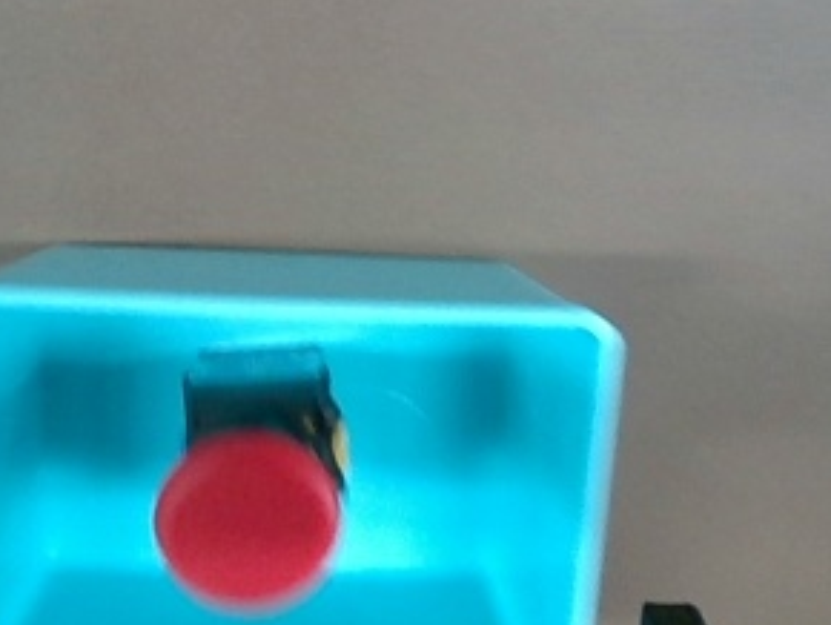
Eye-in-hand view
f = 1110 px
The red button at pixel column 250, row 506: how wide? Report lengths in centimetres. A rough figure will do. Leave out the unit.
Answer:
4
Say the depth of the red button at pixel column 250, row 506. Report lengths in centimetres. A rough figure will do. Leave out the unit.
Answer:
23
